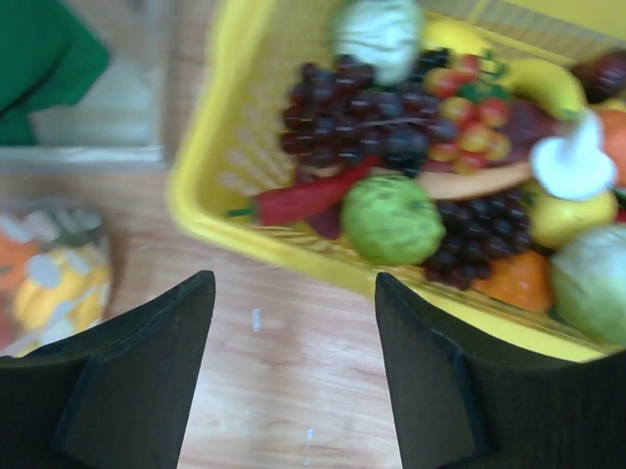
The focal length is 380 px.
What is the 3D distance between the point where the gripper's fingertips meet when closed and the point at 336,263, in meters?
0.061

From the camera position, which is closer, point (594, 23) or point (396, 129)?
point (396, 129)

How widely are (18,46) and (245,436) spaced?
47.9 centimetres

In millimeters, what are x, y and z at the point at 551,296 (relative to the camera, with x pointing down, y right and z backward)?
(61, 226, -354)

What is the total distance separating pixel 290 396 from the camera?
17.14 inches

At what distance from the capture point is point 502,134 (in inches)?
13.14

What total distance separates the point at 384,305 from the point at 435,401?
0.055 metres

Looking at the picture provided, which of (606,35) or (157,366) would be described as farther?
(606,35)

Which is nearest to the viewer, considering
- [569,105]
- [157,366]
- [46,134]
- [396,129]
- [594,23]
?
[157,366]

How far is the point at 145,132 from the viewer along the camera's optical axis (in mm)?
448

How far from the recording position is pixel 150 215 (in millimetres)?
448

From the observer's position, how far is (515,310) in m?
0.358

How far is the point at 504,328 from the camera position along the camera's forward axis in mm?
211

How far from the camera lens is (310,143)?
12.27 inches

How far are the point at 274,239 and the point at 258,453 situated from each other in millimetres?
334

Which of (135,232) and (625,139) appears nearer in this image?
(625,139)

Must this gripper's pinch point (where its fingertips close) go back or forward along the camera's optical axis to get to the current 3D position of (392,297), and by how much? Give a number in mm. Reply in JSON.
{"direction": "back", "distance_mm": 27}

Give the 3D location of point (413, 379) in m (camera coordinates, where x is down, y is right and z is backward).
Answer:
(0.039, 0.027, -0.099)

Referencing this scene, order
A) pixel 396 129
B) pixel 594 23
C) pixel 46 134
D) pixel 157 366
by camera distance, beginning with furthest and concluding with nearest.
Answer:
1. pixel 46 134
2. pixel 594 23
3. pixel 396 129
4. pixel 157 366

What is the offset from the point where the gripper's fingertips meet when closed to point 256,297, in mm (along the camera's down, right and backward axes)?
(57, -56, -294)

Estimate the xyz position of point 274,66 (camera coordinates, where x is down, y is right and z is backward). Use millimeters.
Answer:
(-117, -25, -269)

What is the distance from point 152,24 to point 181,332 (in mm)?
412

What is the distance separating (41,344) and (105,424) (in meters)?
0.349

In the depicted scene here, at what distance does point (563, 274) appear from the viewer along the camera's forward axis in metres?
0.319

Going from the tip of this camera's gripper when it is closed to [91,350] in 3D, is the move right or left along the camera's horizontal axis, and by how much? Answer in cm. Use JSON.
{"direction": "left", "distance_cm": 3.6}

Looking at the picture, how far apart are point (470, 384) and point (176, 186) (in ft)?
0.598

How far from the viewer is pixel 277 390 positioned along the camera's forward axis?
43.6 centimetres
